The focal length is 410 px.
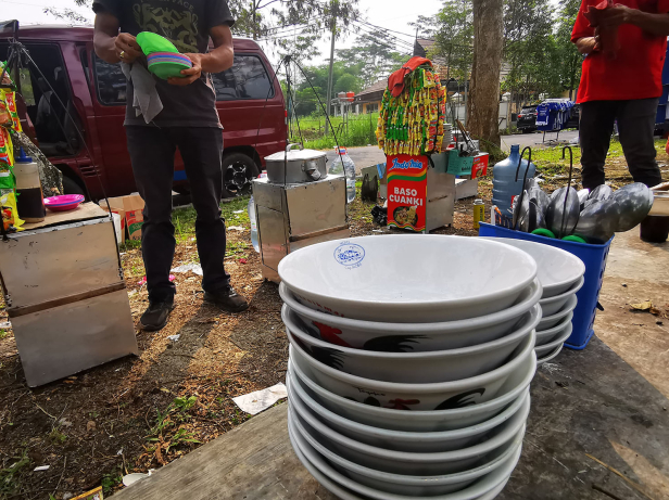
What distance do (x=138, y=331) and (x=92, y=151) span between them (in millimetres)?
3072

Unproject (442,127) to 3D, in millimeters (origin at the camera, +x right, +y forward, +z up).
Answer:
(963, 3696, 1108)

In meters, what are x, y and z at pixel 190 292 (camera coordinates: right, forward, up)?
(-0.99, 2.77, -0.29)

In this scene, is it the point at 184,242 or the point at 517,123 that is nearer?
the point at 184,242

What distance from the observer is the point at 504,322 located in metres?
0.62

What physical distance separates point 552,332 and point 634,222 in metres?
0.56

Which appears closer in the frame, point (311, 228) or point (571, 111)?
point (311, 228)

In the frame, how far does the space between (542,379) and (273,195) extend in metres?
1.87

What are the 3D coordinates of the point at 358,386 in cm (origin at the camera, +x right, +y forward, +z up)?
(3, 60, -20)

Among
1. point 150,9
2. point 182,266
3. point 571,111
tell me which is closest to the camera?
point 150,9

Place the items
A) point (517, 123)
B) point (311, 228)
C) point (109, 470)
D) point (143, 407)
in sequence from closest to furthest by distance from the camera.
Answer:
point (109, 470) → point (143, 407) → point (311, 228) → point (517, 123)

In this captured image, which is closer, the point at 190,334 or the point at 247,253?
the point at 190,334

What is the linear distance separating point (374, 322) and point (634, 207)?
3.94ft

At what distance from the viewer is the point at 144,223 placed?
86.2 inches

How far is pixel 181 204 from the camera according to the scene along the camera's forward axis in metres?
5.64

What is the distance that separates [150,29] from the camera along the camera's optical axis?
202cm

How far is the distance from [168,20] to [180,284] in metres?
1.70

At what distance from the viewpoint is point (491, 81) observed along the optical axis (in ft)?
20.8

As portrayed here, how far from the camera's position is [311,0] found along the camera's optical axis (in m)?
14.6

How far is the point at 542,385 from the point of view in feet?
3.87

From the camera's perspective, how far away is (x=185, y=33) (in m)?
2.12

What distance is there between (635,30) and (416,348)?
8.96ft

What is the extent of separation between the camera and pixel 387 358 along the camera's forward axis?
580 millimetres
